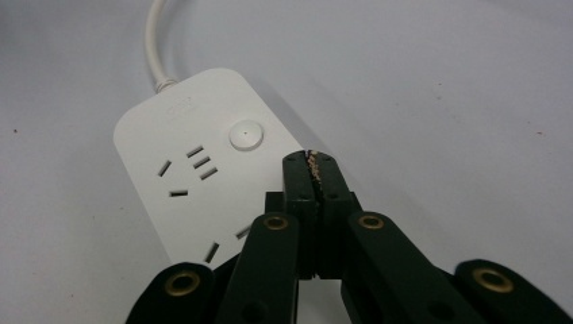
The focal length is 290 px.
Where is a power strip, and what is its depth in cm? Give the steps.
Position in the image: (203, 141)
Endpoints: (143, 202), (287, 130)
Size in pixels = √((287 − 143)² + (202 − 130)²) = 161 px
True size ≈ 6.5 cm
Depth = focal length × true size ÷ size in pixels = 290 × 6.5 ÷ 161 = 11.7 cm
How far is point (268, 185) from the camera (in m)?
0.115
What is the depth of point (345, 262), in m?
0.075
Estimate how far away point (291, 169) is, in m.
0.091
